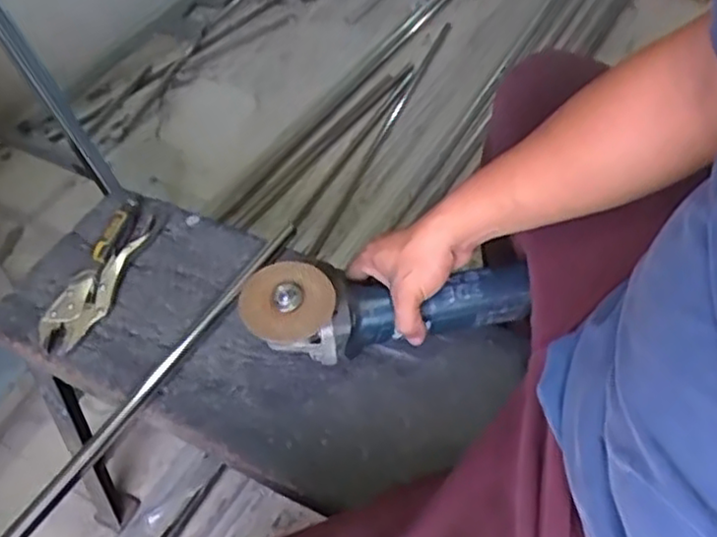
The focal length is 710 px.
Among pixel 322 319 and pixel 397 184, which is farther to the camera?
pixel 397 184

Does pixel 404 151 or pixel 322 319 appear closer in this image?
pixel 322 319

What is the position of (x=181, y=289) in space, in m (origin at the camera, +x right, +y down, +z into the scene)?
(-0.197, 0.024, 0.791)

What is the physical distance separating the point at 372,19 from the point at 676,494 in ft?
4.92

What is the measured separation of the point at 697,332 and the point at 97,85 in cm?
144.3

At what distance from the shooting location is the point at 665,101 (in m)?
0.50

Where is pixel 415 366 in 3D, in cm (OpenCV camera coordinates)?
(5.7, 9.9, 71.8)

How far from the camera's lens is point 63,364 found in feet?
2.46

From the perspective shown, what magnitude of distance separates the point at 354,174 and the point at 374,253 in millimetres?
740

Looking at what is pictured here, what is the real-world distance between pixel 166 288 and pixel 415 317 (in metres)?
0.30

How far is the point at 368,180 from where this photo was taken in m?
1.39

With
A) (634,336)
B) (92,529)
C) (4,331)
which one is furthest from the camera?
(92,529)

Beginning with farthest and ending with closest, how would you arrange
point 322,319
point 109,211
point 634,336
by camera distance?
1. point 109,211
2. point 322,319
3. point 634,336

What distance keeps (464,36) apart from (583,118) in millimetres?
1114

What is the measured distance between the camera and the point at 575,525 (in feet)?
1.36

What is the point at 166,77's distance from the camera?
4.990ft

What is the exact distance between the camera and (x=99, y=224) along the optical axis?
864 millimetres

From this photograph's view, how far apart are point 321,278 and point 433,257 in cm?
11.1

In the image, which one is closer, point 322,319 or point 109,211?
point 322,319

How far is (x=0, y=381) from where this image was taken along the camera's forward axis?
103.9cm

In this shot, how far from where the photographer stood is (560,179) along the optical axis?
21.74 inches

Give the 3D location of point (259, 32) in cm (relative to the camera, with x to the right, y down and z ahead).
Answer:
(-22.3, -53.2, 159.9)

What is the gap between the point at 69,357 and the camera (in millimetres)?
753
